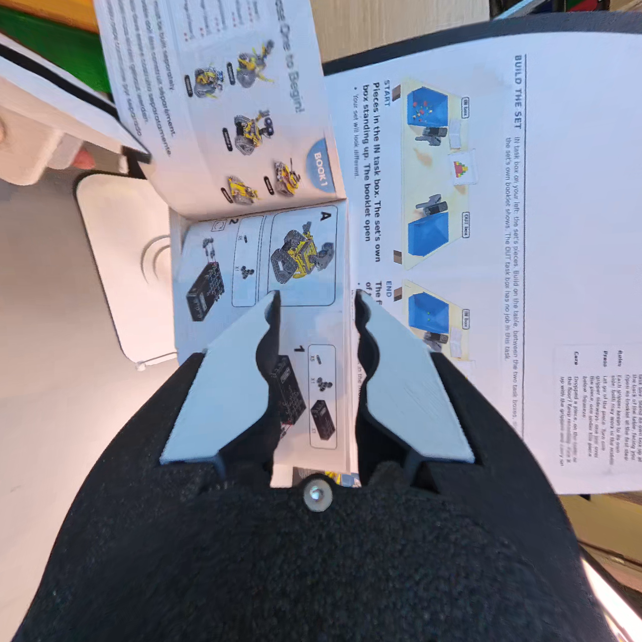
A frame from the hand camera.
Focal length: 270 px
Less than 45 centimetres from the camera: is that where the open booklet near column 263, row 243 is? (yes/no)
yes
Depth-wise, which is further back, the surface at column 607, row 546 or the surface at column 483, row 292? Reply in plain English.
The surface at column 607, row 546 is further.
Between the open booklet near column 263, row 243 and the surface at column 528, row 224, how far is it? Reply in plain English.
About 17.2 centimetres apart.
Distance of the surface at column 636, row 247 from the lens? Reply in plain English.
Around 16.8 centimetres.
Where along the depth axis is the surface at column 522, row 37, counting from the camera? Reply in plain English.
About 16.3 centimetres from the camera.
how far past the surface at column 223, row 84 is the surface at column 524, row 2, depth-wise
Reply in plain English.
The surface at column 524, row 2 sits 201.8 centimetres further back.
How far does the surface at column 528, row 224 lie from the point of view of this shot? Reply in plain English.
16.9 centimetres, roughly.
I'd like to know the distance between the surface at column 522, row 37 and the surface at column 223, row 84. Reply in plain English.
It comes to 18.3 centimetres.
